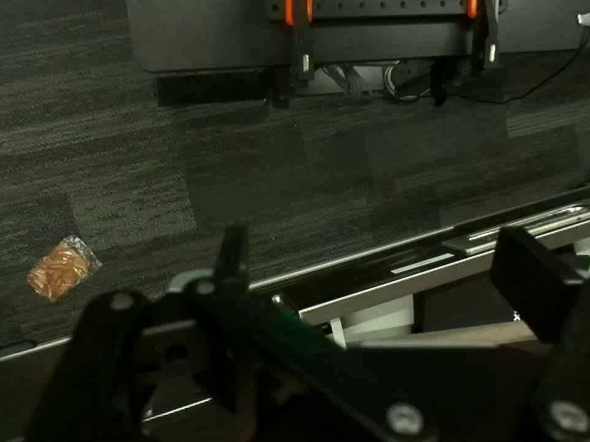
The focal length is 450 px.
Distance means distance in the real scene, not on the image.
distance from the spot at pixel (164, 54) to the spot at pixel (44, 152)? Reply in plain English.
roughly 3.1 ft
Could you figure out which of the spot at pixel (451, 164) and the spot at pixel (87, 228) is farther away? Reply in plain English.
The spot at pixel (451, 164) lies farther out.
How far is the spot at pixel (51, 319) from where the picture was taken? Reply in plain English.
Maybe 4.2 ft.
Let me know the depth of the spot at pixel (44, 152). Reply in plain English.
Looks like 4.1 ft.
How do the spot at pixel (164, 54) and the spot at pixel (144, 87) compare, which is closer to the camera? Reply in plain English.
Closer: the spot at pixel (164, 54)
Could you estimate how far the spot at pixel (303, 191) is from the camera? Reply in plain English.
4.6 ft.
